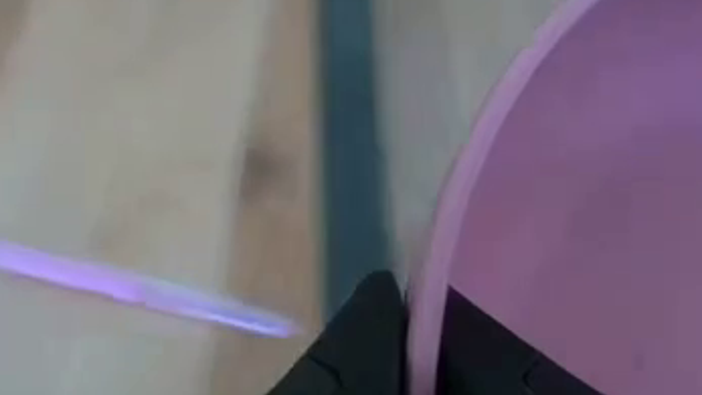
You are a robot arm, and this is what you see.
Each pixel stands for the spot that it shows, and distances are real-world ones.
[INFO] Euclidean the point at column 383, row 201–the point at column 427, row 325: 15.1 cm.
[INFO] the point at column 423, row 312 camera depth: 8.3 cm.
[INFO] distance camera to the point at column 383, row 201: 23.3 cm.
